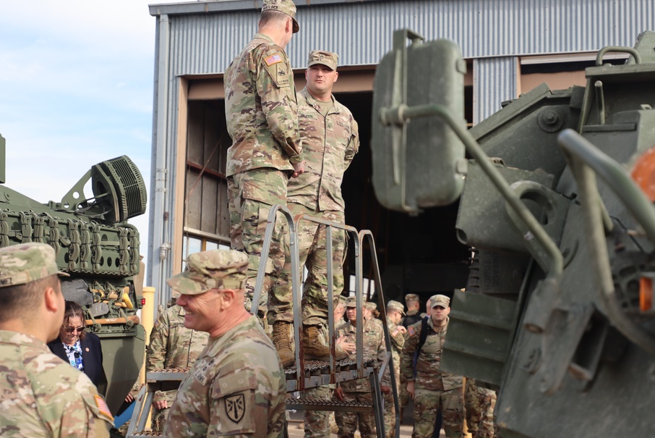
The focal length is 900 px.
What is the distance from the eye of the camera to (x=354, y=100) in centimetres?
1796

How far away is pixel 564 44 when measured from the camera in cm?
1354

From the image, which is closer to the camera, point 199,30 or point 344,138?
point 344,138

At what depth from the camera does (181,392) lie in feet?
11.8

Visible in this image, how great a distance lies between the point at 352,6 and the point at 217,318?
11.3 meters

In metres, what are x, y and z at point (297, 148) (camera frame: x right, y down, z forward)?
(-0.19, -0.44, 5.55)

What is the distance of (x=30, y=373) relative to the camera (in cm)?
306

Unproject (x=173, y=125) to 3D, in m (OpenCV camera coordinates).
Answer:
(-2.56, -1.55, 14.91)

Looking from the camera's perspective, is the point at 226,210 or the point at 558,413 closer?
the point at 558,413

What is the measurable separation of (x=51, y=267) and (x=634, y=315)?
6.64ft

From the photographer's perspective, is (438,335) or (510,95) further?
(510,95)

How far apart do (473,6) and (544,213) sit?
36.3ft

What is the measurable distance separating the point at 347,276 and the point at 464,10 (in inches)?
345

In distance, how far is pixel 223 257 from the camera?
3.72 m

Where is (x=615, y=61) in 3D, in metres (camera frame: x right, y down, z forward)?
(4.30, -2.35, 13.33)

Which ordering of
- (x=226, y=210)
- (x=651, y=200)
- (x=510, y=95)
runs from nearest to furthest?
(x=651, y=200) < (x=510, y=95) < (x=226, y=210)

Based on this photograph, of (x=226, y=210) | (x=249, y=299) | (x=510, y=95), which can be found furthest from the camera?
(x=226, y=210)

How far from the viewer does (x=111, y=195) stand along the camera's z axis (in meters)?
12.5

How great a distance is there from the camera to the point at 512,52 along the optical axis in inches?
541

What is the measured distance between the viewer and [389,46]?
14.1 metres

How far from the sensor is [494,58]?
45.5 ft

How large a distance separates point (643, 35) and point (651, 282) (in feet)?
10.4

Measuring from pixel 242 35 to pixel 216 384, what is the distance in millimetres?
11929
